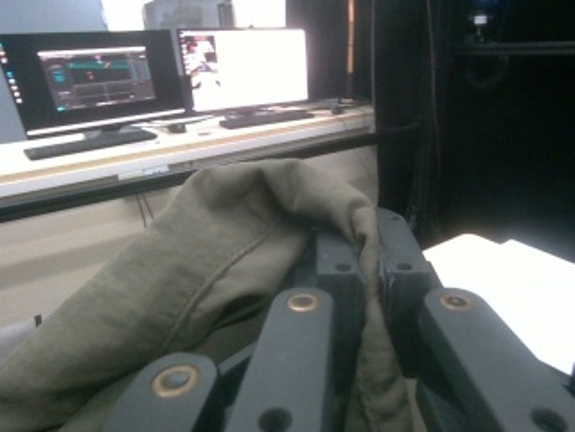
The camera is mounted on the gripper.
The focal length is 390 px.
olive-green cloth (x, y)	(x=209, y=270)
